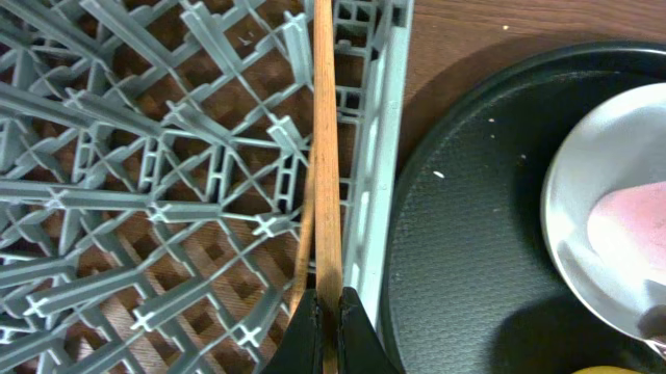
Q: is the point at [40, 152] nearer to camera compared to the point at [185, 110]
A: no
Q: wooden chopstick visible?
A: yes
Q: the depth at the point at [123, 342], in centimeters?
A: 24.2
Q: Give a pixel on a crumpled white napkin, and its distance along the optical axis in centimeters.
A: not in this picture
